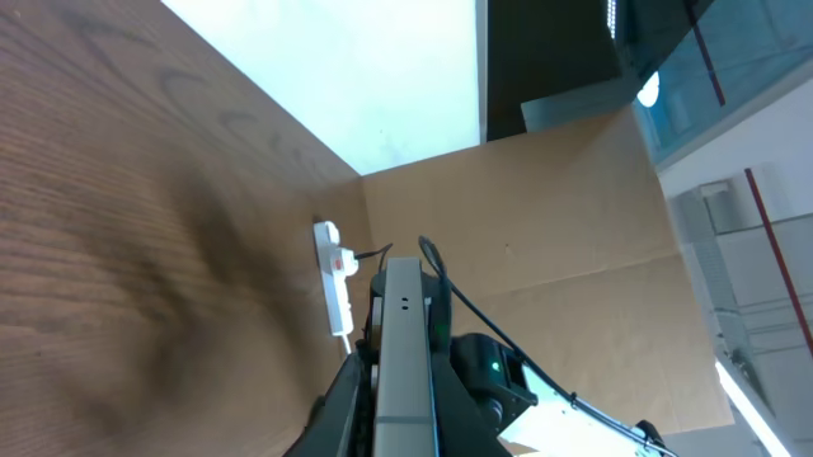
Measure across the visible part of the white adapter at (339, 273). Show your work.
Actual size ≈ 20.3 cm
Edges: (331, 223), (350, 330)
Size in the image = √((350 - 331)² + (330 - 223)²) = 109 px
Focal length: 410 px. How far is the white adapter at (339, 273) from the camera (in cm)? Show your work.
Depth = focal length · actual size / size in the image = 410 · 20.3 / 109 = 76.4 cm
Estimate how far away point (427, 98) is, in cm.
83.6
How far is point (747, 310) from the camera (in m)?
2.913
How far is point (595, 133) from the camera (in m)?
1.097
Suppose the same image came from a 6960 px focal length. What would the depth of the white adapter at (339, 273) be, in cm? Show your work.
Depth = focal length · actual size / size in the image = 6960 · 20.3 / 109 = 1296.2 cm
